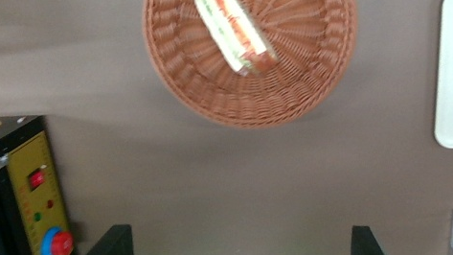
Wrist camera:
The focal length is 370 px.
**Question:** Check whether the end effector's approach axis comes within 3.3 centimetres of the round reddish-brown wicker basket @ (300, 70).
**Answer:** No

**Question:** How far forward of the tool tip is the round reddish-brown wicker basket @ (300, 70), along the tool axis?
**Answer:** ~42.1 centimetres

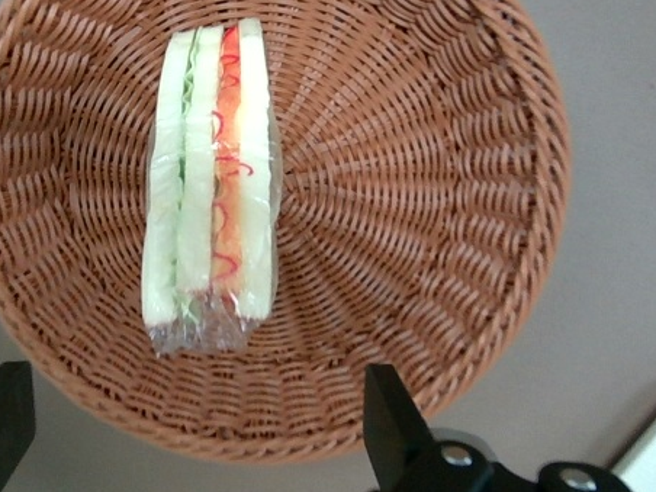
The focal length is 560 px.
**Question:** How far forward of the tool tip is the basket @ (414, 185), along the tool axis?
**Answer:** ~14.6 centimetres

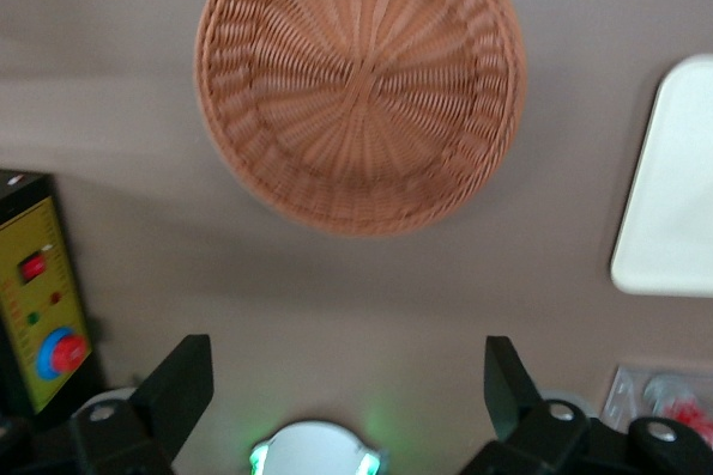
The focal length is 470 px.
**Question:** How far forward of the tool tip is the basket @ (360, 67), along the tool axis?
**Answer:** ~30.3 centimetres

